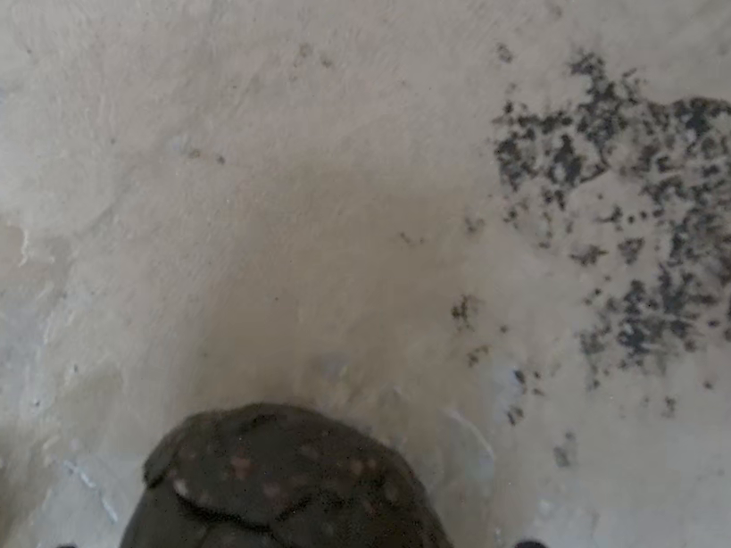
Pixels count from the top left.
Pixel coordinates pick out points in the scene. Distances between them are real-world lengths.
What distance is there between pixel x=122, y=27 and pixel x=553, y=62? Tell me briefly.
Roughly 8.8 centimetres.
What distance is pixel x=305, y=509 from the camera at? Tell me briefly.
Roughly 7.4 centimetres from the viewpoint.
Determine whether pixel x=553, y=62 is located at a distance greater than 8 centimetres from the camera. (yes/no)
yes
